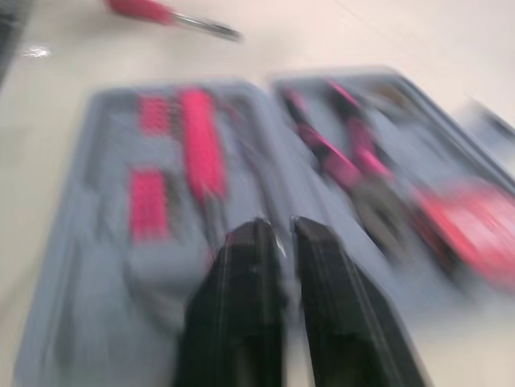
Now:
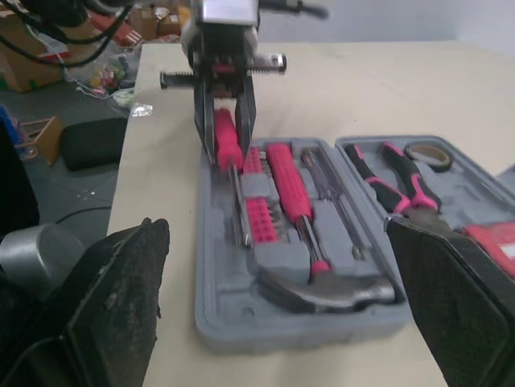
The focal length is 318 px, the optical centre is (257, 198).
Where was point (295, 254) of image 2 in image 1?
[188, 255]
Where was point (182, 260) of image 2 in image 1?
[31, 272]
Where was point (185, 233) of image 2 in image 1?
[45, 229]
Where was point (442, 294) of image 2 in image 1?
on the gripper
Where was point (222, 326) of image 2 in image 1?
[57, 386]
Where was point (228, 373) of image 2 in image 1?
out of view
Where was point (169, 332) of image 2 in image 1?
out of view
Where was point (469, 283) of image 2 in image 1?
on the gripper
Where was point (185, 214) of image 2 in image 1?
[52, 200]
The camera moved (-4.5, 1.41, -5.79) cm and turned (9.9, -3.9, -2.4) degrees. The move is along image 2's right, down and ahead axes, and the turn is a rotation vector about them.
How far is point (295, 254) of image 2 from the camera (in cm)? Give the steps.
Match in image 1: (188, 255)
Lens distortion: small
Without the rotation = (188, 255) rotated by (-9.9, 3.9, 2.4) degrees = (204, 310)
Shift in x = 204 - 295 = -91 px
Pixels from centre = 204 - 257 = -53 px
Depth = (focal length * move right - pixels from centre * move ahead) / shift = (318 * (-4.5) - (-53) * (-5.79)) / (-91) = (-1431 - 306.87) / (-91) = -1737.87 / (-91) = 19.1 cm
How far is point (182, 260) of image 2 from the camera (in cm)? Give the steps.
Match in image 1: (31, 272)
Lens distortion: small
Without the rotation = (31, 272) rotated by (-9.9, 3.9, 2.4) degrees = (47, 319)
Shift in x = 47 - 182 = -135 px
Pixels from centre = 47 - 257 = -210 px
Depth = (focal length * move right - pixels from centre * move ahead) / shift = (318 * (-4.5) - (-210) * (-5.79)) / (-135) = (-1431 - 1215.9) / (-135) = -2646.9 / (-135) = 19.6 cm
